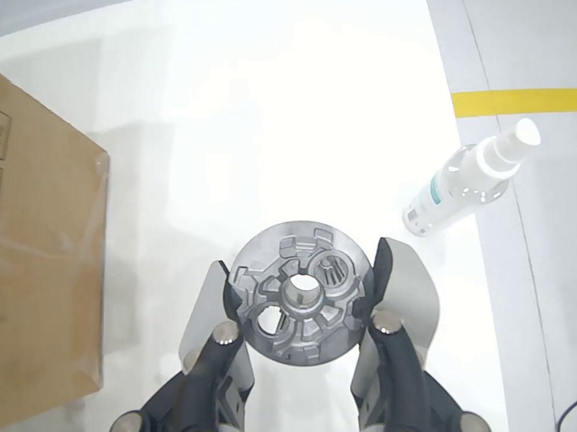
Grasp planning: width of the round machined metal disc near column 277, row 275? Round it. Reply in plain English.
The physical width of the round machined metal disc near column 277, row 275 comes out to 5 centimetres.

